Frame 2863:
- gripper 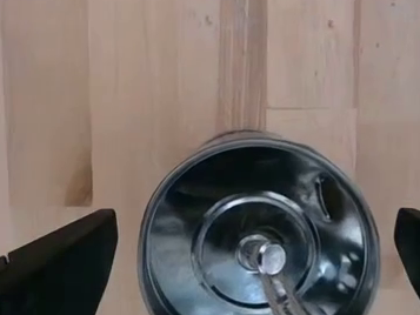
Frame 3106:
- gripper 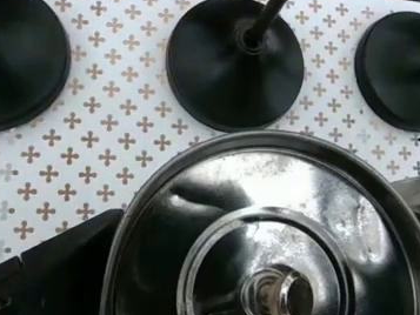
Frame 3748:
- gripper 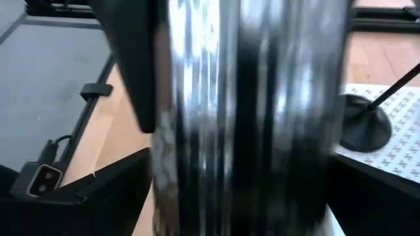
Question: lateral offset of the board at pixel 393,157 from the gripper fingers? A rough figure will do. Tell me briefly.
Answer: 6 inches to the right, roughly.

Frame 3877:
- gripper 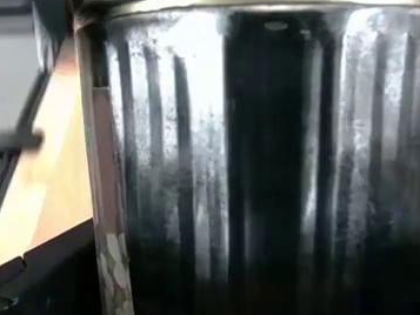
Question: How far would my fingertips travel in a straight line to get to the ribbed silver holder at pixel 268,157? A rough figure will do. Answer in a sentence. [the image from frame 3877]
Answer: It's 2 inches.

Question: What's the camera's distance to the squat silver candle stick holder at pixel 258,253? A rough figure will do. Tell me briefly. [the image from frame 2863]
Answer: About 4 inches from the camera.

